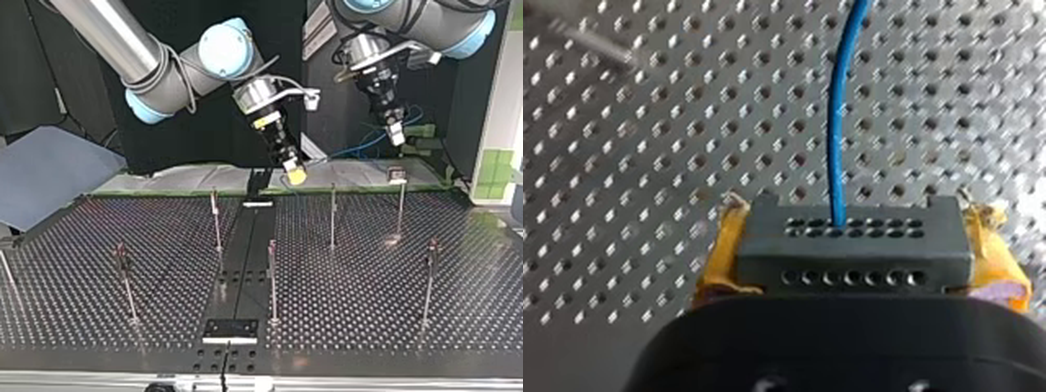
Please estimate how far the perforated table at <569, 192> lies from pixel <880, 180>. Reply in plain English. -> distance from the perforated table at <569, 192> to pixel <880, 180> is roughly 18.8 centimetres
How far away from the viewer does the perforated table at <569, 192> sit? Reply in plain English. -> The image puts the perforated table at <569, 192> at a depth of 39.6 centimetres.
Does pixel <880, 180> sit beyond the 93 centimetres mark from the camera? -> No
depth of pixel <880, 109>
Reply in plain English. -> The distance between the lens and pixel <880, 109> is 38.7 centimetres.
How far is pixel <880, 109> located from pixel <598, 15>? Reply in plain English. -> Straight-line distance, pixel <880, 109> to pixel <598, 15>: 17.9 centimetres.
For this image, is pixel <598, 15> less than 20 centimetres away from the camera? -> No
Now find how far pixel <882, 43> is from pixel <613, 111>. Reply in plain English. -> Going straight from pixel <613, 111> to pixel <882, 43> covers 16.9 centimetres.
